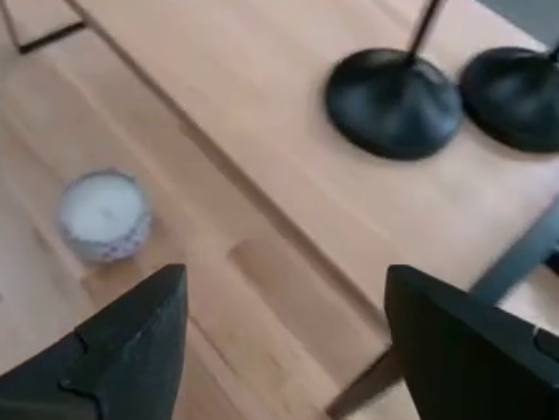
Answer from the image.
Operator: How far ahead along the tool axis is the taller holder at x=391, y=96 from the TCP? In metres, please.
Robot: 0.150m.
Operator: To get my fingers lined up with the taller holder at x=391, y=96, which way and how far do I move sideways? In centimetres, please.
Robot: Right: 5.7cm.
